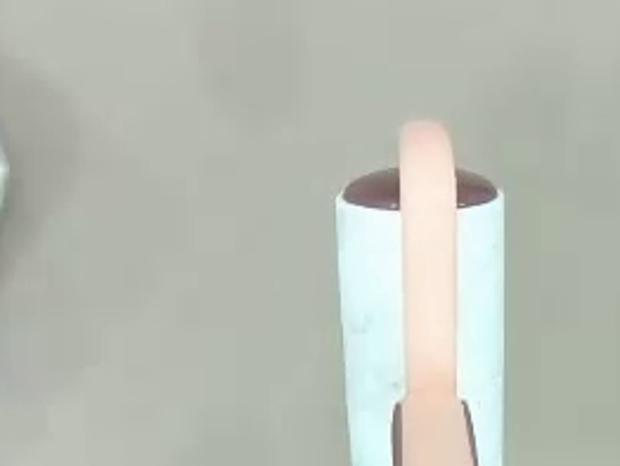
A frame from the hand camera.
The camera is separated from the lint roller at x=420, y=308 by 17.8 centimeters.
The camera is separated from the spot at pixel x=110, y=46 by 39.5 centimeters.
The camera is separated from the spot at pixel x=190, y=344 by 41.2 centimeters.
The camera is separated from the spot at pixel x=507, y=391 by 43.3 centimeters.
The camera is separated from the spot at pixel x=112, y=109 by 39.8 centimeters.
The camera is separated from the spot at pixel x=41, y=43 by 39.1 centimeters.
